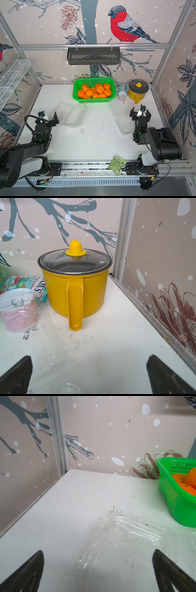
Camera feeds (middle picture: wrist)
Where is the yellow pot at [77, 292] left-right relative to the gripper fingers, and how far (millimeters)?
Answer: Left by 23 mm.
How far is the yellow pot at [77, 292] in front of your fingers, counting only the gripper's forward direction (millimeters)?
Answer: ~119 mm.
